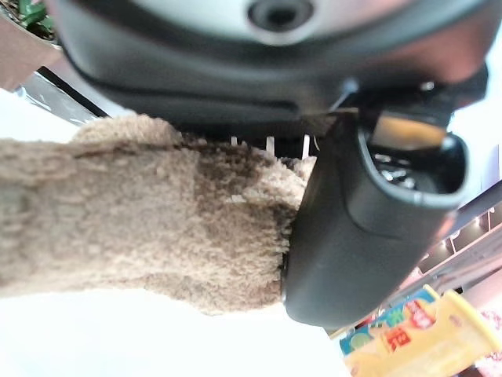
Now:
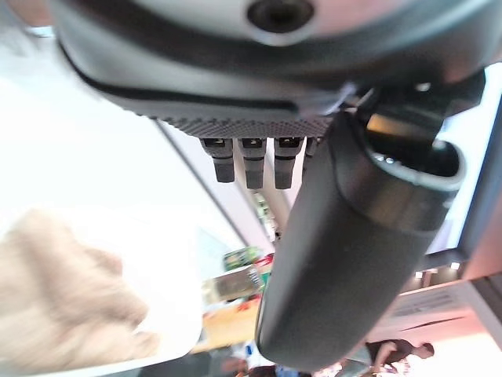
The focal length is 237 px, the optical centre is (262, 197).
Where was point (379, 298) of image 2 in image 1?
on the gripper
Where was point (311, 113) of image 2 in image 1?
on the gripper
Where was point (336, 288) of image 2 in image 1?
on the gripper
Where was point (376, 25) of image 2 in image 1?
on the gripper
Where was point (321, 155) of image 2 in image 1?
on the gripper
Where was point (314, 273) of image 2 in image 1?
on the gripper
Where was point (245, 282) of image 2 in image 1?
hidden
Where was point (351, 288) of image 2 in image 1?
on the gripper
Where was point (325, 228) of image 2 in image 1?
on the gripper
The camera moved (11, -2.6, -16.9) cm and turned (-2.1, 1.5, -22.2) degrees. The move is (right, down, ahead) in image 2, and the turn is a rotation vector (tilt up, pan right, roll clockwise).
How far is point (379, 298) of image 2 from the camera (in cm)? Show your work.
In image 1: it moves with the camera, so can't triangulate
Depth by eye ≈ 7.1 cm
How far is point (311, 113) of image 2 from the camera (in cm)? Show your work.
In image 1: it moves with the camera, so can't triangulate
Depth by eye ≈ 6.4 cm
